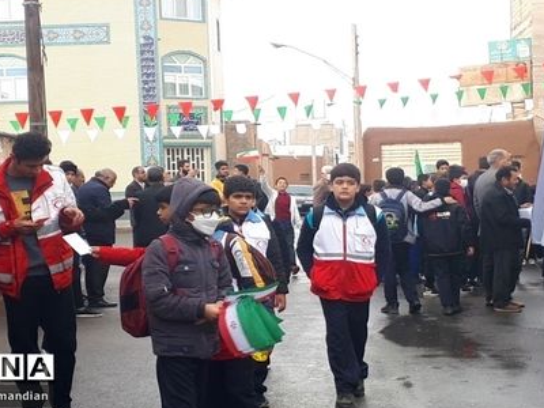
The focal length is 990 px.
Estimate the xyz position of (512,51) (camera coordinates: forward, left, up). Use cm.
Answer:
(3839, -929, 592)

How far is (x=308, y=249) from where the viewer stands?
7.51 meters

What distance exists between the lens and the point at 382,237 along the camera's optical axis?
7600mm

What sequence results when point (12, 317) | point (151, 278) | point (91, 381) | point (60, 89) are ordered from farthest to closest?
point (60, 89)
point (91, 381)
point (12, 317)
point (151, 278)

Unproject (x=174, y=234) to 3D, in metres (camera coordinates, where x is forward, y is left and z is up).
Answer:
(5.24, 0.52, -0.16)

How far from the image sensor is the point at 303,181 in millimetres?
60249

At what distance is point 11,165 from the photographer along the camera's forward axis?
631 centimetres

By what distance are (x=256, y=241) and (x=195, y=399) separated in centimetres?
171

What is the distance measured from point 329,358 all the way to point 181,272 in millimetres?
2308

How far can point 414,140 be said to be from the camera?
29913 millimetres

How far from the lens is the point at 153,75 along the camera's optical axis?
37.1 m

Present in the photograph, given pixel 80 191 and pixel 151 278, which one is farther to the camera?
pixel 80 191

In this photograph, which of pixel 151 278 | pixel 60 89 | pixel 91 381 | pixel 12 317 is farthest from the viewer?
pixel 60 89

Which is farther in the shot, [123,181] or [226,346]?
[123,181]

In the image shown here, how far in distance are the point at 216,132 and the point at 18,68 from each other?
25.8ft

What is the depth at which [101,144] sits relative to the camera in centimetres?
3765

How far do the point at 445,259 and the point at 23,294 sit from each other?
6534mm

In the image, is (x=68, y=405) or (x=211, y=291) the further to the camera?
(x=68, y=405)

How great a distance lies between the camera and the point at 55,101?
3746 cm

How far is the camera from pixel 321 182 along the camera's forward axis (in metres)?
11.4

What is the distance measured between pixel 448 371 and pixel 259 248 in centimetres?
252

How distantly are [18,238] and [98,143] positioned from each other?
3196cm

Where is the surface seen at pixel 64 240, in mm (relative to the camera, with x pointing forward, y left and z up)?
(5976, 1254, -218)
